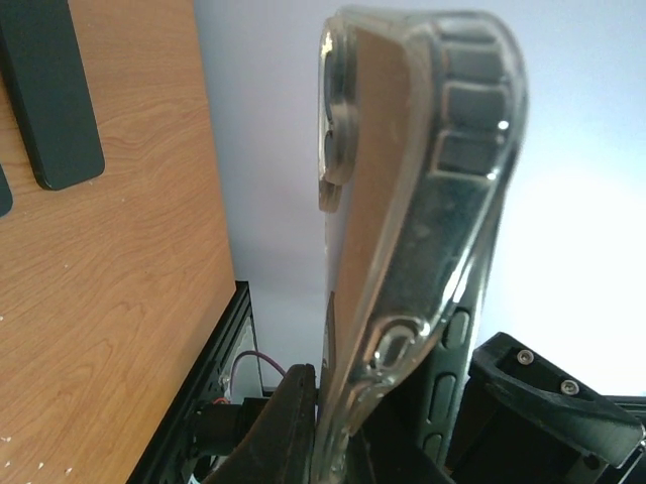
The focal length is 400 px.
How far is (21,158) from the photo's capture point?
0.267 m

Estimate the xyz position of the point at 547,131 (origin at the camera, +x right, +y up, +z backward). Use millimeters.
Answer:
(361, 177, -621)

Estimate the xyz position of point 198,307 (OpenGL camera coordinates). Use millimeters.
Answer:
(-172, -90, -557)

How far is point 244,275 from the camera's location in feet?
2.557

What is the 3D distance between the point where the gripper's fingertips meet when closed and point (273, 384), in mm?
845

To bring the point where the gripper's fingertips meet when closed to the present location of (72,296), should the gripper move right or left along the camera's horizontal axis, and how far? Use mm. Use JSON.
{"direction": "left", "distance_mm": 199}

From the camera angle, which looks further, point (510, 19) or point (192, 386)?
point (510, 19)

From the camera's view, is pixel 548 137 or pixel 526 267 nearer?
pixel 548 137

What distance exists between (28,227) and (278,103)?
0.450m

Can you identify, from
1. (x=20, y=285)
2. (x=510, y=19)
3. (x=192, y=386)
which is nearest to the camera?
(x=20, y=285)

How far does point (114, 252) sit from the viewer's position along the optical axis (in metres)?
0.368

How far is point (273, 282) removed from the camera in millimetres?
780

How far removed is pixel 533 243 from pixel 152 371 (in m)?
0.639

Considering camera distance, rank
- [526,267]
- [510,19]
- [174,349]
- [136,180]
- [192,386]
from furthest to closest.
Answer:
[526,267]
[510,19]
[192,386]
[174,349]
[136,180]

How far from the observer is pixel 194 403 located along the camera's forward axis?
20.11 inches

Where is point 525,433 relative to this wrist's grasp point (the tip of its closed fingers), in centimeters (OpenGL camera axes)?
(9.0, -5.0, -7.9)

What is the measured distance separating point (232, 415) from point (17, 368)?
288 millimetres

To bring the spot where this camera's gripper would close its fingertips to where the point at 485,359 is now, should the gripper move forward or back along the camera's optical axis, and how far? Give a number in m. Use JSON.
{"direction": "forward", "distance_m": 0.080}

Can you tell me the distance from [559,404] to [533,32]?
1.955 feet

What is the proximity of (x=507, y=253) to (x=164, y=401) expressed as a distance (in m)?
0.602

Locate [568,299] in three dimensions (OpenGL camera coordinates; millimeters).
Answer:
(469, -107, -736)

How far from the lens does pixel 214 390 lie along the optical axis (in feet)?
1.904

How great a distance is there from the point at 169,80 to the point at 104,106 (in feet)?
0.464

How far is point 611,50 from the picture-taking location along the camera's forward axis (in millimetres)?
568

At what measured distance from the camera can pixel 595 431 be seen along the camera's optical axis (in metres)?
0.156

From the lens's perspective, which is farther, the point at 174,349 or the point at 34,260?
the point at 174,349

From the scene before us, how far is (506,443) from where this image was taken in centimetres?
17.7
